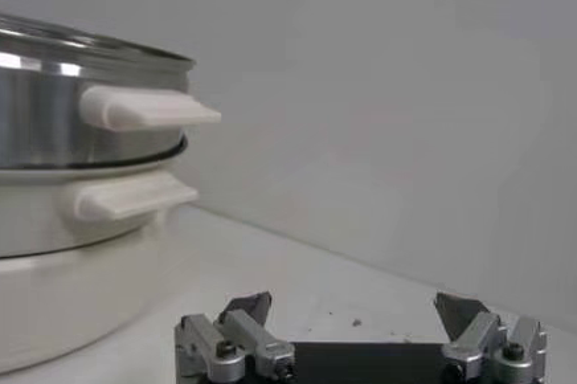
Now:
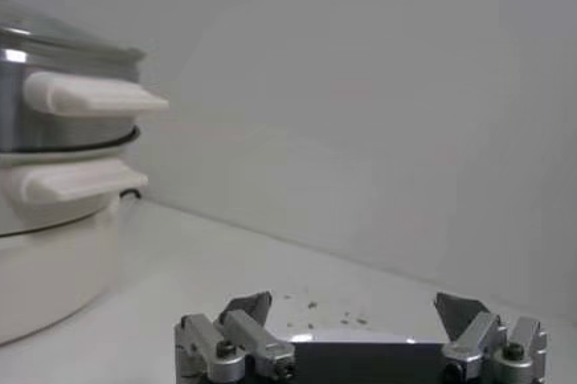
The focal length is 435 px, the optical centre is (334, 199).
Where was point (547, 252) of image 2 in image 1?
out of view
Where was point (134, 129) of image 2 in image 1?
[182, 139]
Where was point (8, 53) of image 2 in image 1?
[63, 67]
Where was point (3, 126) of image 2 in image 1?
[57, 142]
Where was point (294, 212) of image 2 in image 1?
[336, 221]
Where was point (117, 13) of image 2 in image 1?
[161, 17]
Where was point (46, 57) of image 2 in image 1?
[100, 70]
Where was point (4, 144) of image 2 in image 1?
[58, 160]
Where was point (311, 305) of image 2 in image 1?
[356, 323]
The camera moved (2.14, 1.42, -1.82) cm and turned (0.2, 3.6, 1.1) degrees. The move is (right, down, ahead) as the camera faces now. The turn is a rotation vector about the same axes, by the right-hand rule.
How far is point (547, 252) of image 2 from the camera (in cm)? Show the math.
Match in image 1: out of view, so can't triangulate
Depth by eye ~ 54.4 cm
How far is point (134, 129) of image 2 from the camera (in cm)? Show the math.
Match in image 1: (182, 139)
Lens distortion: small
Corrected for the turn = (182, 139) rotated by (-0.2, -3.6, -1.1) degrees = (150, 142)
Shift in x = 150 - 134 = 16 px
Pixels from centre = 150 - 334 = -184 px
Depth = (focal length * move right - pixels from centre * move ahead) / shift = (435 * 2.14 - (-184) * (-1.82)) / 16 = (930.9 - 334.88) / 16 = 596.02 / 16 = 37.3 cm
